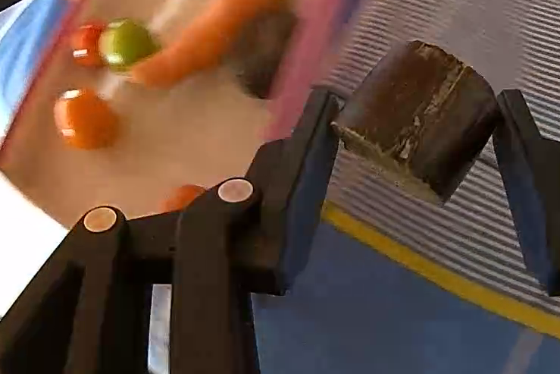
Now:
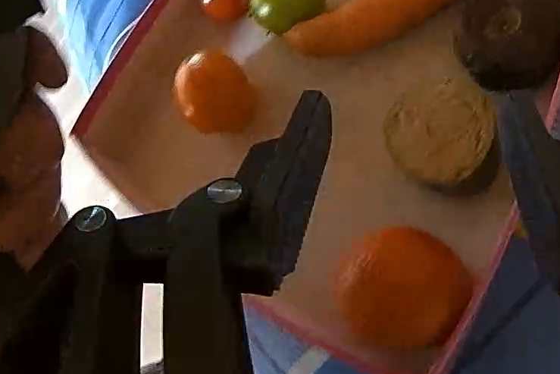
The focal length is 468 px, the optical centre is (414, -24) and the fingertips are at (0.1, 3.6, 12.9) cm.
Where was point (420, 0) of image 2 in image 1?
[212, 34]
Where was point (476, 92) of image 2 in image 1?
[256, 100]
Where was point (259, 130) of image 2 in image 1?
[121, 145]
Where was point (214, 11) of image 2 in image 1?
[85, 60]
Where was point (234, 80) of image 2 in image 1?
[99, 111]
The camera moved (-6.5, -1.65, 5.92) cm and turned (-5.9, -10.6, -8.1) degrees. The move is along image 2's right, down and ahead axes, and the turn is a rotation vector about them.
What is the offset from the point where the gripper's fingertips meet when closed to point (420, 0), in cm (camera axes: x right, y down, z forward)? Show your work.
Match in image 1: (212, 34)
Lens distortion: too large to triangulate
Depth ≈ 18.1 cm
Right of the camera = (x - centre x) * depth / focal length = (420 - 414) * 18.1 / 468 = 0.2 cm
Down from the camera = (y - centre y) * depth / focal length = (0 - (-24)) * 18.1 / 468 = 0.9 cm
Offset = (right, down, depth) - fingertips = (0.2, 0.9, 18.1) - (0.1, 3.6, 12.9) = (0.1, -2.7, 5.2) cm
Is that point where the fingertips would close? no
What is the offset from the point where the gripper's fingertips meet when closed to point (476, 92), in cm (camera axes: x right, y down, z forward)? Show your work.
Match in image 1: (256, 100)
Lens distortion: too large to triangulate
Depth ≈ 14.2 cm
Right of the camera = (x - centre x) * depth / focal length = (476 - 414) * 14.2 / 468 = 1.9 cm
Down from the camera = (y - centre y) * depth / focal length = (92 - (-24)) * 14.2 / 468 = 3.5 cm
Offset = (right, down, depth) - fingertips = (1.9, 3.5, 14.2) - (0.1, 3.6, 12.9) = (1.8, -0.1, 1.3) cm
Is that point where the fingertips would close? maybe
